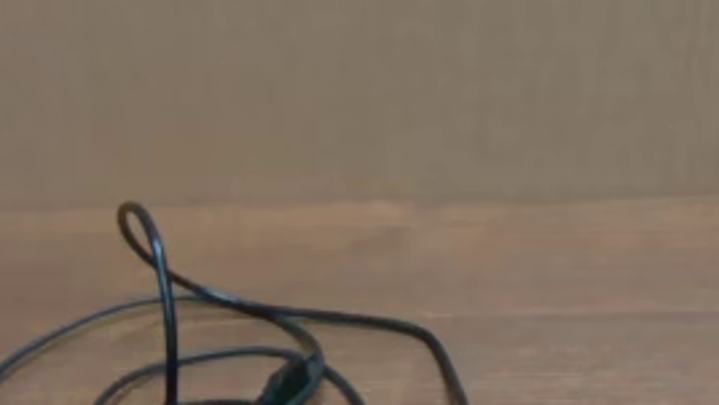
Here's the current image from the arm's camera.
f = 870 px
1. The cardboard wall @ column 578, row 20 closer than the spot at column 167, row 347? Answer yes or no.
No
